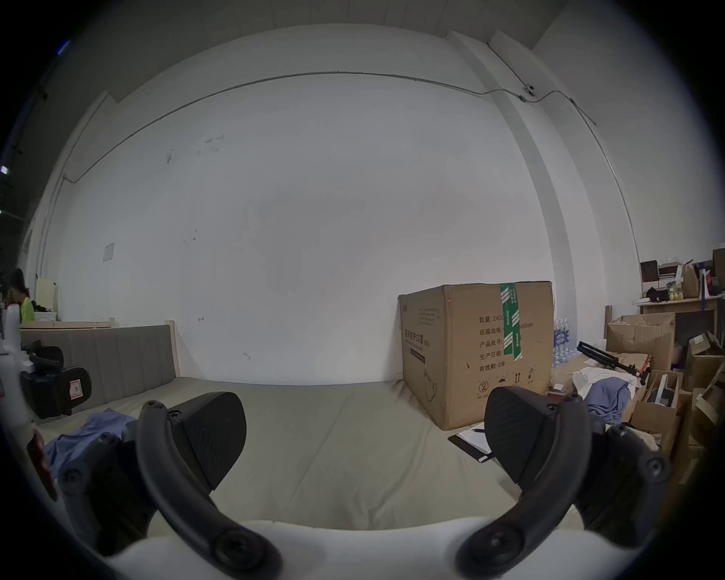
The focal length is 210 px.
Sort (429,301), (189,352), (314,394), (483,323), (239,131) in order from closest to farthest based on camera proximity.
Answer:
(483,323)
(429,301)
(314,394)
(189,352)
(239,131)

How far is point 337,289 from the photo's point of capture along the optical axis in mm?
1227

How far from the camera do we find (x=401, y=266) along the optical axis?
1270mm

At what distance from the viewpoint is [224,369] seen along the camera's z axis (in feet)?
3.677

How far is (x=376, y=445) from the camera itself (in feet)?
1.798

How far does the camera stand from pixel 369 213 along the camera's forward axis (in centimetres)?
128.3

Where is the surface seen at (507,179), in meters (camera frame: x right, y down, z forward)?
(1.278, -0.973, 1.448)

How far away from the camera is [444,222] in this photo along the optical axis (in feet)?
4.348

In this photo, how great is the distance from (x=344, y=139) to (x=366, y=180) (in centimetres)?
41.2

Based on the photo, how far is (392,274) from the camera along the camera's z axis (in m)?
1.261

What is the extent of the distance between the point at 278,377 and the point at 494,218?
185.2cm

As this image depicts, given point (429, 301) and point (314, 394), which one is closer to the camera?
point (429, 301)

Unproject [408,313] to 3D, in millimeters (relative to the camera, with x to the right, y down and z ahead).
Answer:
(233, 118, 1063)

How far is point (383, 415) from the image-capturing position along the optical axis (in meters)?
0.752

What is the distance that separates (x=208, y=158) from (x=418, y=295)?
187.2cm

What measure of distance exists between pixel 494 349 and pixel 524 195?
5.562ft

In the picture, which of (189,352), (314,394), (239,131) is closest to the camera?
(314,394)

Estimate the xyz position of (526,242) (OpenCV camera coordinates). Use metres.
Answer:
(1.354, -0.390, 1.403)

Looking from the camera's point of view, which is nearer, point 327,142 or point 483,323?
point 483,323

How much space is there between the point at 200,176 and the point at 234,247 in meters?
0.772

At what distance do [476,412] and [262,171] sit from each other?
5.866ft

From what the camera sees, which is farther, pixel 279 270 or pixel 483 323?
pixel 279 270

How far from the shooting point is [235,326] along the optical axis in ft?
3.788
